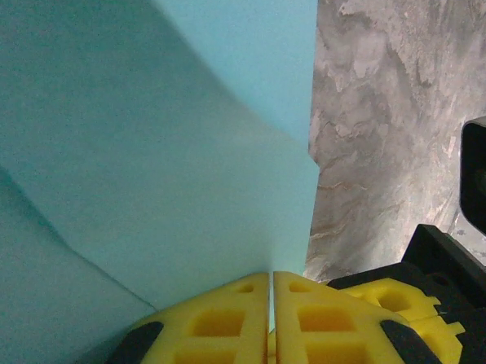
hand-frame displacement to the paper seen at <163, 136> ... left by 2 cm, then up by 5 cm, then back by 2 cm
